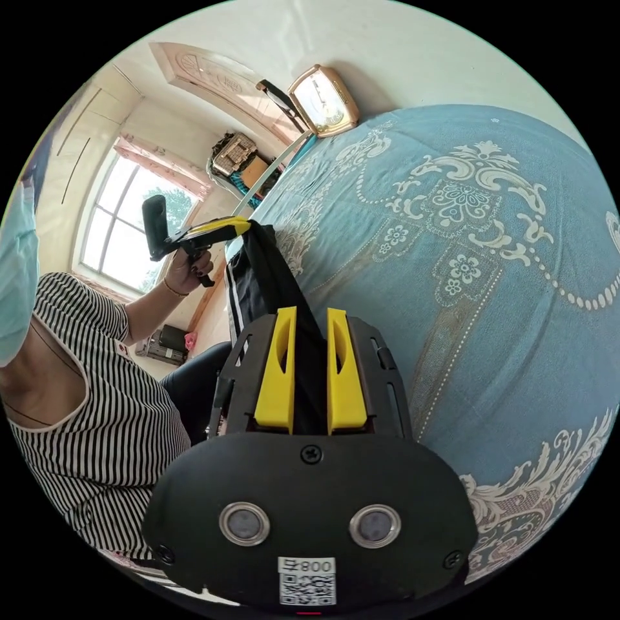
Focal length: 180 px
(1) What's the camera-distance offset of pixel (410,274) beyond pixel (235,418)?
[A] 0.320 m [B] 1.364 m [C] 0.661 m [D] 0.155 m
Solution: D
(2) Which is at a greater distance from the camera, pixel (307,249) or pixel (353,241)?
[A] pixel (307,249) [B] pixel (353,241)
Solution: A
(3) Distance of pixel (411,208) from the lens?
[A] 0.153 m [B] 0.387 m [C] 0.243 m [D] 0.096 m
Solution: C
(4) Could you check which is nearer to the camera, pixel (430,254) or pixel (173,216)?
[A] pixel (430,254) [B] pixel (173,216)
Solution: A
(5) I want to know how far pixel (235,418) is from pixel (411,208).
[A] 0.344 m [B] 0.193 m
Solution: A
